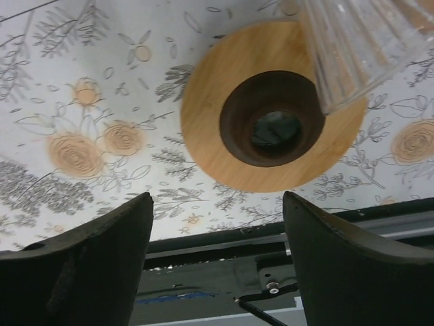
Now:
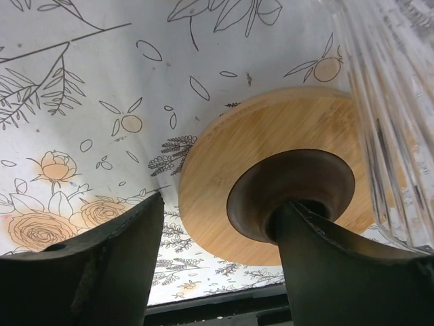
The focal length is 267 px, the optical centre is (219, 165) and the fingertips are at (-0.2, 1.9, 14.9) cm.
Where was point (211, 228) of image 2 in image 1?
[208, 150]
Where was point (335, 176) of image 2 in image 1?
[303, 92]
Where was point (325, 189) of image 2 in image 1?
[296, 102]
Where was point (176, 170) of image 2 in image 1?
[178, 96]
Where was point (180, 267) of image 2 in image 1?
[184, 199]
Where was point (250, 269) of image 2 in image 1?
[246, 204]
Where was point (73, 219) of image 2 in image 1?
[98, 142]
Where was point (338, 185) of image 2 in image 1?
[305, 99]
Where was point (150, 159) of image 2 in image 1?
[156, 86]
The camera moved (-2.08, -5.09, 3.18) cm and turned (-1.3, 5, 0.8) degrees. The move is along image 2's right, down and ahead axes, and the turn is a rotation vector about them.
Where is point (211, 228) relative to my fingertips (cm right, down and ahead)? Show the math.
In image 1: (208, 150)
Lens distortion: small
Without the rotation = (208, 150) rotated by (1.3, -5, -0.8) degrees = (184, 144)
Shift in y = 144 - 228 = -84 px
Pixels from centre = 144 - 165 = -21 px
Depth = (focal length · move down - pixels from centre · move ahead) / shift = (267 · (-5.09) - (-21) · 3.18) / (-84) = (-1359.03 - (-66.78)) / (-84) = -1292.25 / (-84) = 15.4 cm
Right of the camera = (x - centre x) · depth / focal length = (211 - 219) · 15.4 / 267 = -0.5 cm
Down from the camera = (y - centre y) · depth / focal length = (228 - 165) · 15.4 / 267 = 3.6 cm
From the fingertips = (right, down, depth) - fingertips = (-0.5, 3.6, 15.4) - (-0.2, 1.9, 14.9) = (-0.3, 1.7, 0.5) cm
Between the fingers? maybe
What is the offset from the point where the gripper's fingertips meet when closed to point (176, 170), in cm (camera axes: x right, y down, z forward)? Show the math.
In image 1: (178, 96)
Lens distortion: small
Without the rotation = (178, 96) rotated by (1.3, -5, -0.8) degrees = (152, 89)
Shift in y = 89 - 170 = -81 px
Pixels from centre = 89 - 165 = -76 px
Depth = (focal length · move down - pixels from centre · move ahead) / shift = (267 · (-5.09) - (-76) · 3.18) / (-81) = (-1359.03 - (-241.68)) / (-81) = -1117.35 / (-81) = 13.8 cm
Right of the camera = (x - centre x) · depth / focal length = (176 - 219) · 13.8 / 267 = -2.2 cm
Down from the camera = (y - centre y) · depth / focal length = (170 - 165) · 13.8 / 267 = 0.3 cm
From the fingertips = (right, down, depth) - fingertips = (-2.2, 0.3, 13.8) - (-0.2, 1.9, 14.9) = (-2.0, -1.6, -1.1) cm
Between the fingers? no
